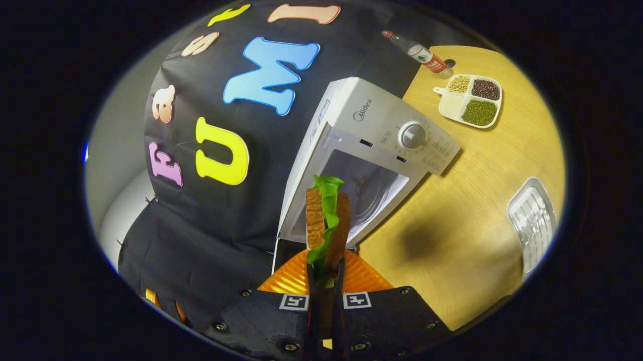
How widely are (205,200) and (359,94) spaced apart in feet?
2.98

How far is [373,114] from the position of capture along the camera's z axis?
0.17 metres

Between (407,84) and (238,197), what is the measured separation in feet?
2.93

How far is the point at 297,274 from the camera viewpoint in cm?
9.1

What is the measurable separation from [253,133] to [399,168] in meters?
0.50

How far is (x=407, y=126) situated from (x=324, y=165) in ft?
0.46

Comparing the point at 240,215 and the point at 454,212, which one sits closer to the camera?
the point at 454,212

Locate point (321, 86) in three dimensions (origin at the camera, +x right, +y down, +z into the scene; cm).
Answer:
(-0.3, -36.0, 43.1)

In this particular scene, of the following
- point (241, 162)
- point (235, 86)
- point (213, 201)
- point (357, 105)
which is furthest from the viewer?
point (213, 201)

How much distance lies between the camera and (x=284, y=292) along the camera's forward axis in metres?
0.07

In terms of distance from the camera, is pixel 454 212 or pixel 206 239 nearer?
pixel 454 212

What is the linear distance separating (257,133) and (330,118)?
1.435 ft

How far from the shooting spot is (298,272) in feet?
0.31

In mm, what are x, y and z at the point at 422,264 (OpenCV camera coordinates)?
(200, 183, 236)

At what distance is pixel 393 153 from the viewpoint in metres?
0.24

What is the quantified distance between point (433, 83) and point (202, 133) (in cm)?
84.4

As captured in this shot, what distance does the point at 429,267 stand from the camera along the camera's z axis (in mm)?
215

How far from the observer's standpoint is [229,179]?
63.1 centimetres

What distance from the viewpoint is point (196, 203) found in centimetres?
71.2

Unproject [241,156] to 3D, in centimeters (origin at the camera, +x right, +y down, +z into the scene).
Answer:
(-31.8, -12.3, 56.9)

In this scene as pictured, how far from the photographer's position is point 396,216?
37.0 cm

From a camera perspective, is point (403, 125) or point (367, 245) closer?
point (403, 125)

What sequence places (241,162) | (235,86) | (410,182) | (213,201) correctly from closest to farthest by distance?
1. (410,182)
2. (235,86)
3. (241,162)
4. (213,201)
